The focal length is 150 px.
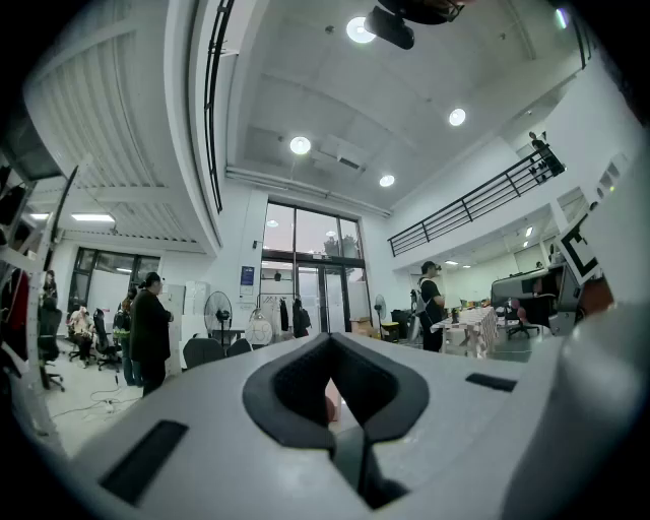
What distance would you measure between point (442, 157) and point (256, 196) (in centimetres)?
626.3

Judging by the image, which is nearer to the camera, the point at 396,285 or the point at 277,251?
the point at 277,251

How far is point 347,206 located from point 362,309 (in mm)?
3752

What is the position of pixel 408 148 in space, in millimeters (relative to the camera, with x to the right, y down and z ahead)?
(2683, -3549, 4018)

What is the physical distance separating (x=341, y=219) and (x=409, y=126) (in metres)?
3.907

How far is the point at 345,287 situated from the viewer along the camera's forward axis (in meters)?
4.825

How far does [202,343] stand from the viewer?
117.8 cm

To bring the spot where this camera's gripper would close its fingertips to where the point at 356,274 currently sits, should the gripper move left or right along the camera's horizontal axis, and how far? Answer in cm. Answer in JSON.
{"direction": "right", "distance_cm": 106.2}

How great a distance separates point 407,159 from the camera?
439.0 cm

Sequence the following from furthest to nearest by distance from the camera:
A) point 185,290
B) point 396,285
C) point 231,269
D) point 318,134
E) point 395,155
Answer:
point 396,285, point 395,155, point 318,134, point 231,269, point 185,290

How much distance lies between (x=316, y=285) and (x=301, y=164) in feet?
12.893

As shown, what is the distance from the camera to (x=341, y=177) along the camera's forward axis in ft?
17.010

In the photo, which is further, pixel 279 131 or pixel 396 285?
pixel 396 285

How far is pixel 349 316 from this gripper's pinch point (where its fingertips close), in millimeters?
4829

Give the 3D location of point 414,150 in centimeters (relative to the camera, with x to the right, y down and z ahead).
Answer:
(291.8, -352.8, 403.6)

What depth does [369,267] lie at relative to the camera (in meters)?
5.315

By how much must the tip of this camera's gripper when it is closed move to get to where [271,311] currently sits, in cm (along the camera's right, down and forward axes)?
(-131.1, 123.1, 334.5)

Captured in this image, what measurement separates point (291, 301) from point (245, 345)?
2048 millimetres

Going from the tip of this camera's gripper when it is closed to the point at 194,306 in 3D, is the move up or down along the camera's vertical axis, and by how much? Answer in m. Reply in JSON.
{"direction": "down", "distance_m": 0.885}

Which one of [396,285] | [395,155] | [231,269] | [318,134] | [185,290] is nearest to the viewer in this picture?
[185,290]

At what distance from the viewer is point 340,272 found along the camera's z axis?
495.7cm

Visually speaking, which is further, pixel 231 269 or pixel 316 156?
pixel 316 156

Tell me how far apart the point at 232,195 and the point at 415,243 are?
240.44 inches

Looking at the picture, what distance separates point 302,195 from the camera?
4.801m

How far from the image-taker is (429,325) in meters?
1.859

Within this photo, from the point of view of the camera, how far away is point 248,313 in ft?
10.182

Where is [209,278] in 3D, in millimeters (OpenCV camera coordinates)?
(-2585, 468, 2923)
